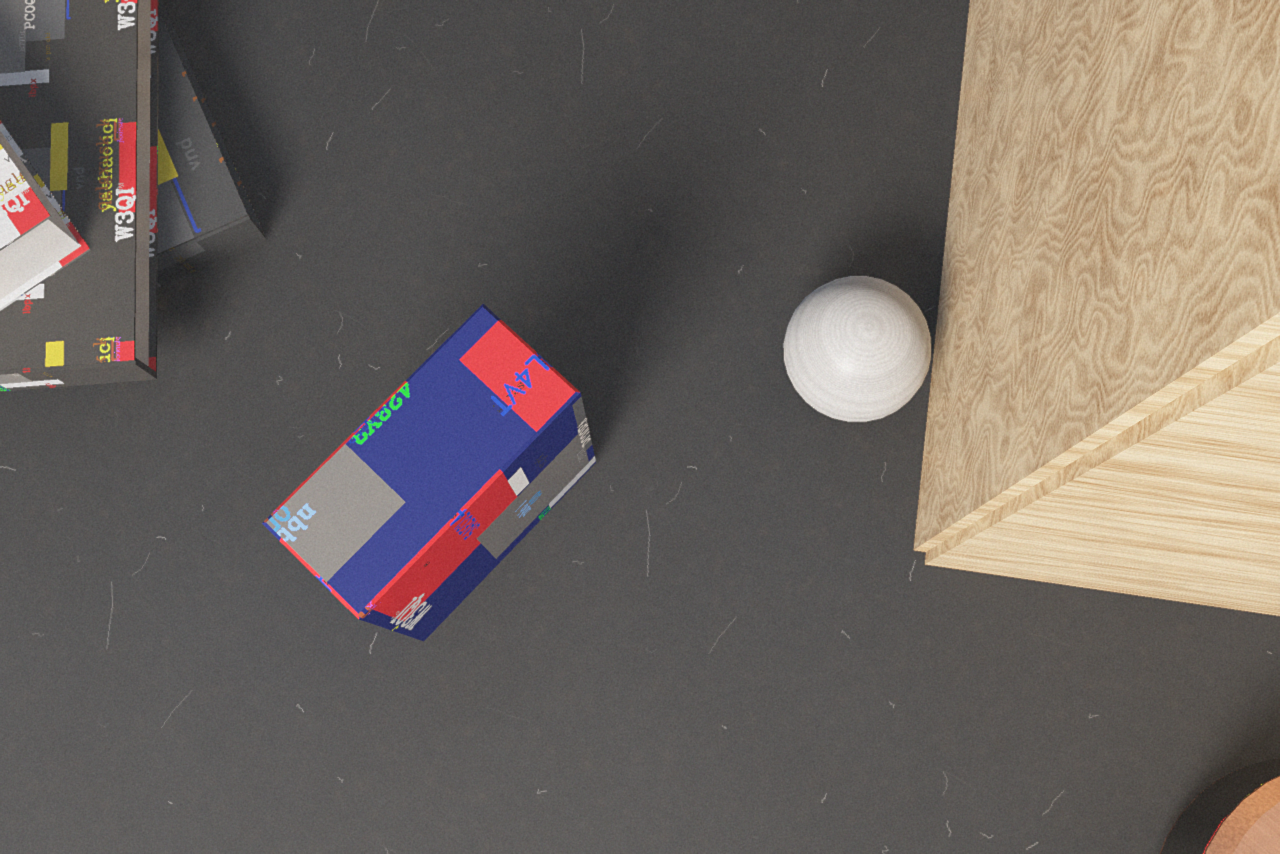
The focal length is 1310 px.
closer to viewer the box at 440,480 vs point 21,333 = box at 440,480
depth to the ball at 857,348 (cm) = 33.8
farther target (point 340,829, point 1158,555) = point 340,829
